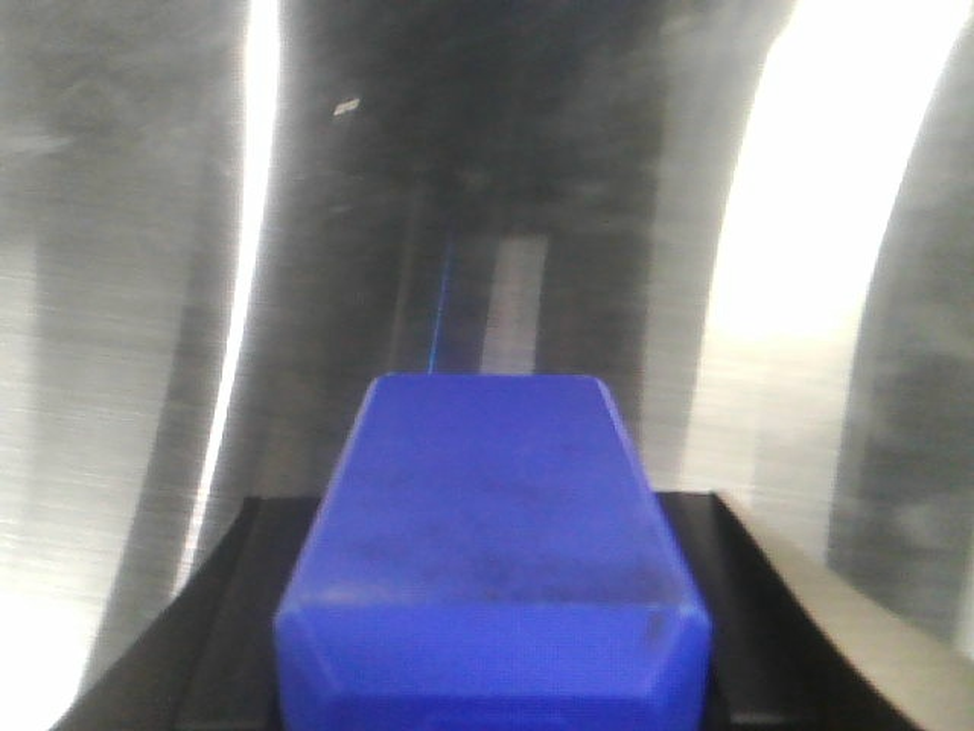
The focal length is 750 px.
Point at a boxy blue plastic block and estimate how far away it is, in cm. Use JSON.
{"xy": [492, 579], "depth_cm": 7.1}
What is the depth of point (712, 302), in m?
0.230
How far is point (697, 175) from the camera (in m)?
0.228
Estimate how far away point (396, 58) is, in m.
0.225
